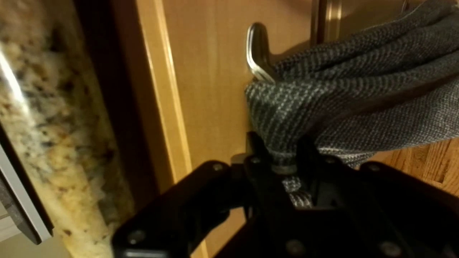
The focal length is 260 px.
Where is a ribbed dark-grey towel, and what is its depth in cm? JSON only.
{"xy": [364, 94], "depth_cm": 15.8}
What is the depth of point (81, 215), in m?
0.11
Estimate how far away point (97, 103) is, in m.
0.10
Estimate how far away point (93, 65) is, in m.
0.11
